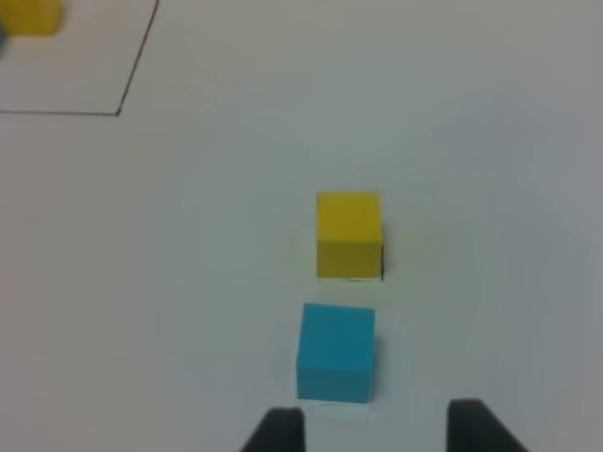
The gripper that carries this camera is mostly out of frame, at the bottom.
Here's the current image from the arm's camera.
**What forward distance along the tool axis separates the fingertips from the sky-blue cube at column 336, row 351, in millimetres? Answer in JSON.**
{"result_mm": 220}

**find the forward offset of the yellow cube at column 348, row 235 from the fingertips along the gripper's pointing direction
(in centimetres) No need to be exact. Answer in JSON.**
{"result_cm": 29}

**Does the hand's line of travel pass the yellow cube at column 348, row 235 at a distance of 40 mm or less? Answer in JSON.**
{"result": false}

